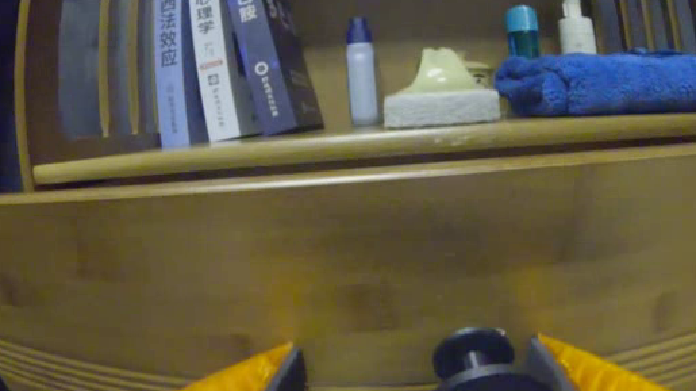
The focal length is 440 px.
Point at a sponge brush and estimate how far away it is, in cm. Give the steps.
Position in the image: (416, 108)
Endpoints: (383, 110), (500, 106)
Size in pixels = sqrt((500 - 383)**2 + (110 - 106)**2) = 117 px
True size ~ 7.0 cm
Distance = focal length * true size / size in pixels = 440 * 7.0 / 117 = 26.3 cm
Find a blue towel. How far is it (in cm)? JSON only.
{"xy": [638, 81], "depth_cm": 27.6}
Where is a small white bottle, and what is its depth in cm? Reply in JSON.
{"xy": [572, 27], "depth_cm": 47.7}
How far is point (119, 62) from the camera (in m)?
0.326
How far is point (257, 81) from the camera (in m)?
0.394
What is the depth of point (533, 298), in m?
0.157
